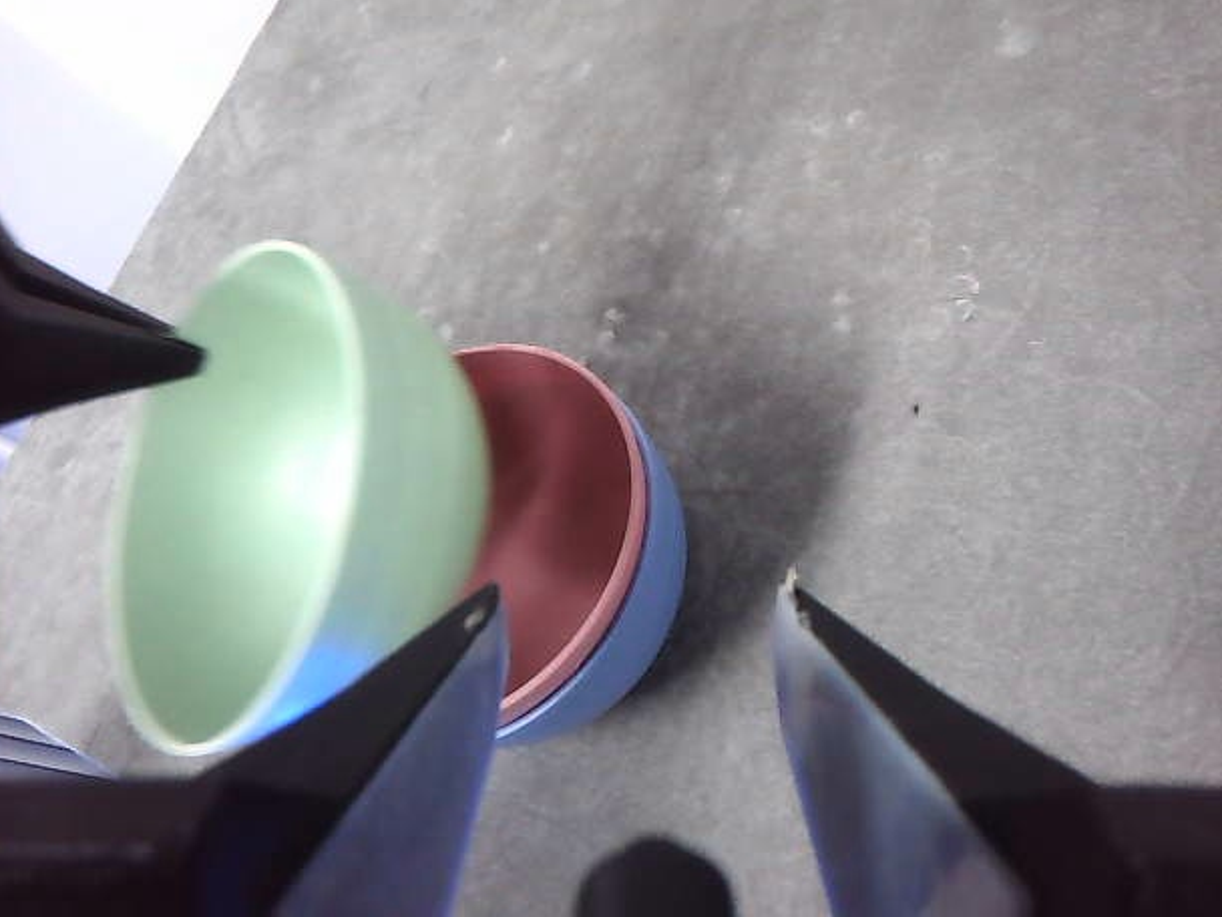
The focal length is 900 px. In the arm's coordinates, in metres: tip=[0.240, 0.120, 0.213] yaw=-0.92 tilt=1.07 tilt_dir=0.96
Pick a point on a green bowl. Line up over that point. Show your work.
Green bowl: at (286, 485)
Where the gripper would land: (954, 859)
Error right in the image ≈ -0.191 m
Error up in the image ≈ 0.120 m
Image right, in the arm's axes = (cos(yaw), sin(yaw)) = (cos(-0.92), sin(-0.92)) = (0.606, -0.796)
Image up, in the arm's axes = (-sin(yaw), cos(yaw)) = (0.796, 0.606)
Move = error right · image right + error up · image up = -0.191 · (0.606, -0.796) + 0.120 · (0.796, 0.606) = (-0.020, 0.225) m
Target = tip + move = (0.240, 0.120) + (-0.020, 0.225) = (0.220, 0.345) m
Length of the move = √((-0.020)² + 0.225²) = 0.226 m
Lined up before moving (within 0.02 m)? 0.226 ≥ 0.02, so no
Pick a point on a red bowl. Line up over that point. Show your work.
Red bowl: at (563, 493)
Where the gripper would land: (954, 859)
Error right in the image ≈ -0.132 m
Error up in the image ≈ 0.152 m
Image right, in the arm's axes = (cos(yaw), sin(yaw)) = (cos(-0.92), sin(-0.92)) = (0.606, -0.796)
Image up, in the arm's axes = (-sin(yaw), cos(yaw)) = (0.796, 0.606)
Move = error right · image right + error up · image up = -0.132 · (0.606, -0.796) + 0.152 · (0.796, 0.606) = (0.041, 0.197) m
Target = tip + move = (0.240, 0.120) + (0.041, 0.197) = (0.281, 0.317) m
Length of the move = √(0.041² + 0.197²) = 0.201 m
Lined up before moving (within 0.02 m)? 0.201 ≥ 0.02, so no
